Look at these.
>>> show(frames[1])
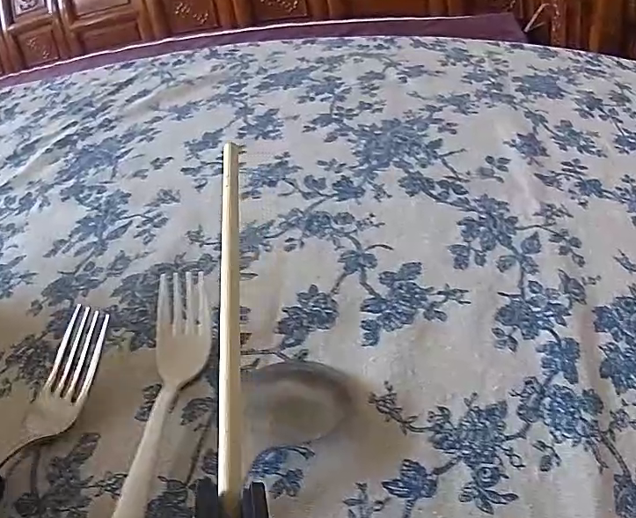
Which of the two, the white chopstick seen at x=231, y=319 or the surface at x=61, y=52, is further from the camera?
The surface at x=61, y=52
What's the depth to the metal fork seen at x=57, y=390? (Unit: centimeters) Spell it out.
Twenty-one centimetres
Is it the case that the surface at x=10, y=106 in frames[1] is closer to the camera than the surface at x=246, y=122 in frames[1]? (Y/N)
N
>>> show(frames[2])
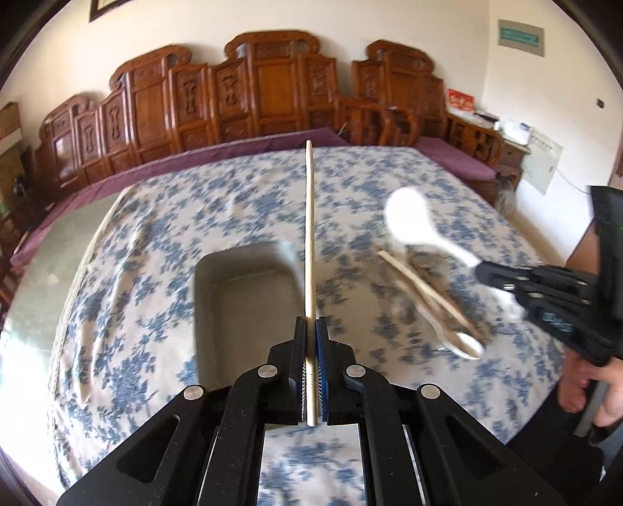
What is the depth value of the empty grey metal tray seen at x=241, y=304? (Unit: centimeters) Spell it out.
Twenty-nine centimetres
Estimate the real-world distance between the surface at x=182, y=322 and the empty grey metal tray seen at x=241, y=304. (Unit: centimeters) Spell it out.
Eight centimetres
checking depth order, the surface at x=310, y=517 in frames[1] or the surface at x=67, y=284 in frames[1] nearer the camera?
The surface at x=310, y=517 in frames[1]
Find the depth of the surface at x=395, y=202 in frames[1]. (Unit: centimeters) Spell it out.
Thirty centimetres
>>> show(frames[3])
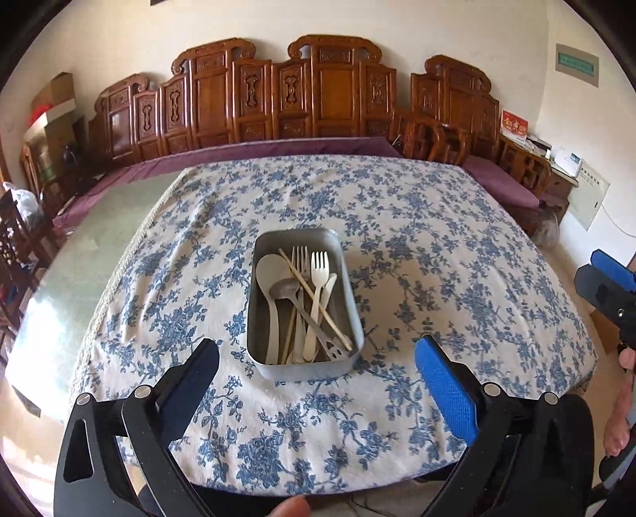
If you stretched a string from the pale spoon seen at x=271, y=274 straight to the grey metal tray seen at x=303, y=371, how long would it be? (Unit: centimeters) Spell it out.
Fifteen centimetres
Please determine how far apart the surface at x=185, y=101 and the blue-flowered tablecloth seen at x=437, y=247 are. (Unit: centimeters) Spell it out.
One hundred fifty-two centimetres
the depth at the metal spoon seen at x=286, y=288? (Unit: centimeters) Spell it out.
Thirty-three centimetres
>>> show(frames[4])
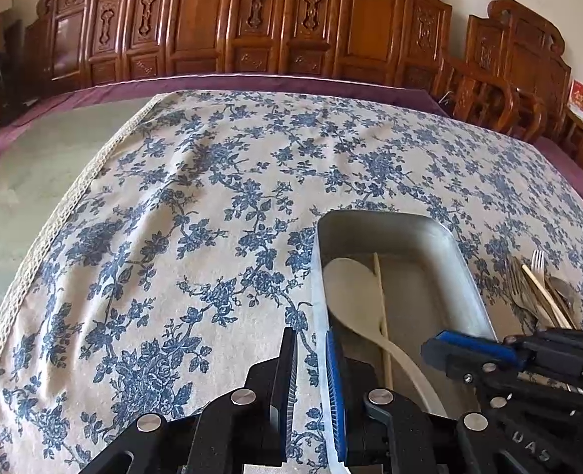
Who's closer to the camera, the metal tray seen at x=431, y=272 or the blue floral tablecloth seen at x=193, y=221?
The metal tray
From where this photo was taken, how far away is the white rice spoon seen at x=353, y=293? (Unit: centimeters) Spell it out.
Twenty-three centimetres
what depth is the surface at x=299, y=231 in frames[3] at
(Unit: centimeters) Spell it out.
Thirty-seven centimetres
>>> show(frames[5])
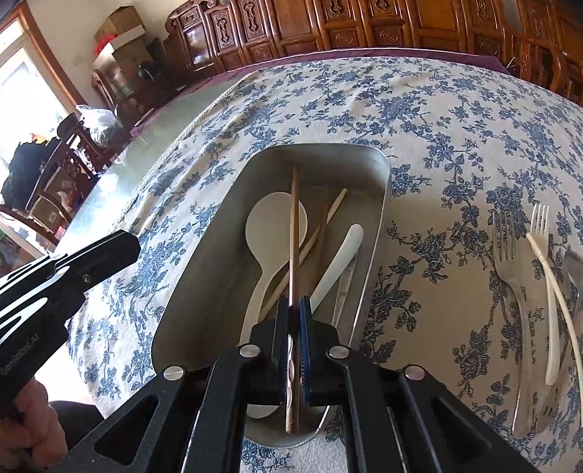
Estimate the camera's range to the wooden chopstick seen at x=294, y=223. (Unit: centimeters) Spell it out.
Sixteen centimetres
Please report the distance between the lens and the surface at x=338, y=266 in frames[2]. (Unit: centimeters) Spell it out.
Thirty-four centimetres
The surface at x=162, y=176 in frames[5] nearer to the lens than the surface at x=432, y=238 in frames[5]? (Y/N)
N
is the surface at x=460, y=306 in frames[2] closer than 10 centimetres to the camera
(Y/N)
N
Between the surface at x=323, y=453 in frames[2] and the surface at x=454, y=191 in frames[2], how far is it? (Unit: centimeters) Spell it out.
Sixty-four centimetres
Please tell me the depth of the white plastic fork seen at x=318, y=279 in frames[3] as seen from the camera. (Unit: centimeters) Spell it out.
Thirty-four centimetres
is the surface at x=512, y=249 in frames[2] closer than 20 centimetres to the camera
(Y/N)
N
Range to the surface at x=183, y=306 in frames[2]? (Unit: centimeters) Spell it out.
Twenty-nine centimetres
